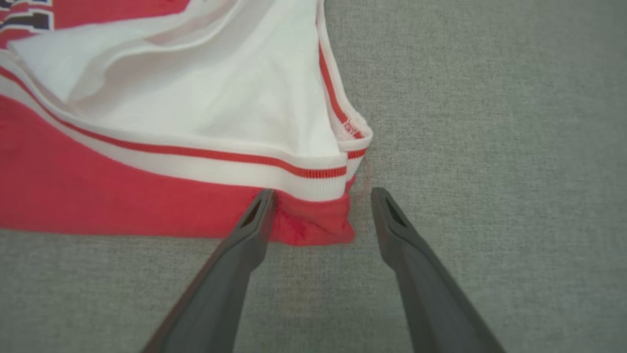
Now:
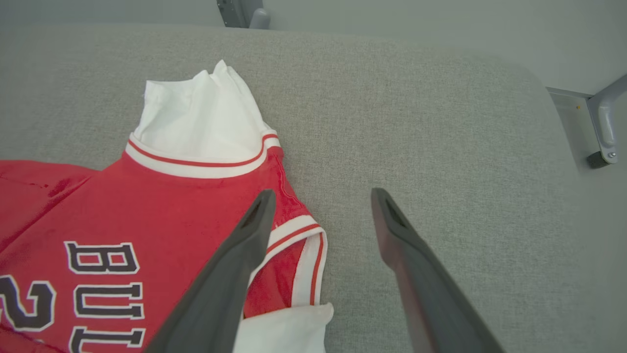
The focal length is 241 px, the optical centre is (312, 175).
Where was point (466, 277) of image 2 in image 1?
[555, 99]
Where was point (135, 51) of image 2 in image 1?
out of view
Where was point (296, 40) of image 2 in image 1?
out of view
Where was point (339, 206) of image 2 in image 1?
[361, 12]
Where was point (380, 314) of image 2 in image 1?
[442, 147]
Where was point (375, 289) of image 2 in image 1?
[429, 112]
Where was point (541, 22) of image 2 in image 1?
out of view
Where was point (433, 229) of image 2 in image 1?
[500, 41]
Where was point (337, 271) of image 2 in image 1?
[367, 91]
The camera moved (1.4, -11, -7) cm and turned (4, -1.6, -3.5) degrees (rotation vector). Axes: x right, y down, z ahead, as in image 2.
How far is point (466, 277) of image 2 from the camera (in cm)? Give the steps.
In image 1: (555, 99)
Lens distortion: too large to triangulate
Estimated depth ≈ 19.7 cm
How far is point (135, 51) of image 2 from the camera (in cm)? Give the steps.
In image 1: out of view, so can't triangulate
Estimated depth ≈ 28.3 cm
